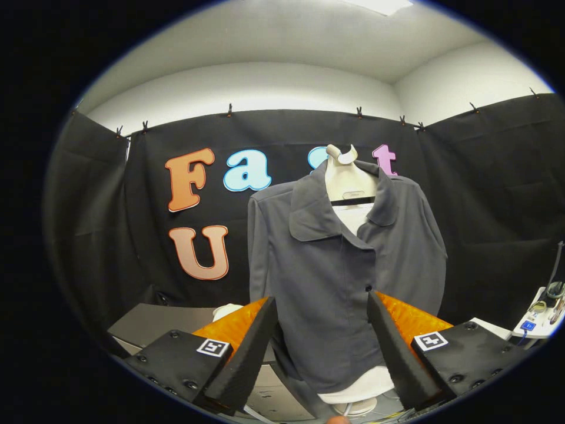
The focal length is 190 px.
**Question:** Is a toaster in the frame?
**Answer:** no

**Question:** Would you say pixel <332, 339> or pixel <225, 227> is farther from the camera?
**Answer:** Pixel <225, 227> sits farther back.

**Question:** The dark grey collared jacket seen at <338, 258> is how far from the camera?
**Answer:** Close to 32.8 centimetres.

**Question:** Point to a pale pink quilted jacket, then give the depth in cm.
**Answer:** I can't tell, because I don't see any pale pink quilted jacket.

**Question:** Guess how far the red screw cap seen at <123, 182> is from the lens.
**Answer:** I can't answer that: there isn't a red screw cap in the photo.

**Question:** Point to the cream mannequin torso, then give the depth in cm.
**Answer:** <350, 176>, 37.8 centimetres

